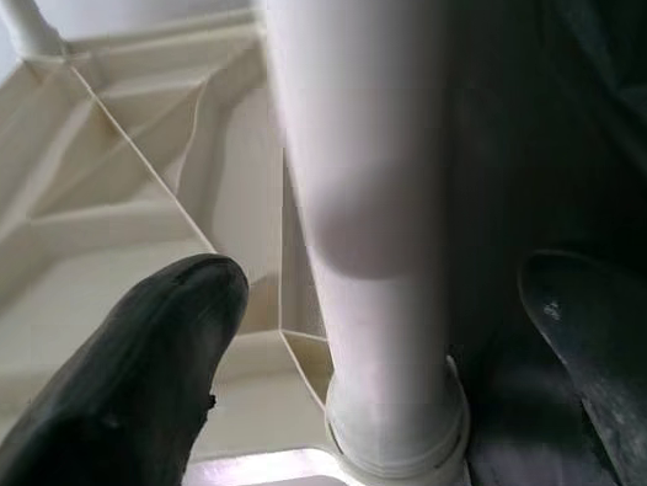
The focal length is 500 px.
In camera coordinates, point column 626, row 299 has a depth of seven centimetres.
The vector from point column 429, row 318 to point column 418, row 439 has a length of five centimetres.
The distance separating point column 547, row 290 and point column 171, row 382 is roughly six centimetres.
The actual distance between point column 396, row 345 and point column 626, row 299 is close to four centimetres.
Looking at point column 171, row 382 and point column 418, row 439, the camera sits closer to point column 171, row 382.
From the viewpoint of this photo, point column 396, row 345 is nine centimetres away.
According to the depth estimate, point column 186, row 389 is eight centimetres from the camera.
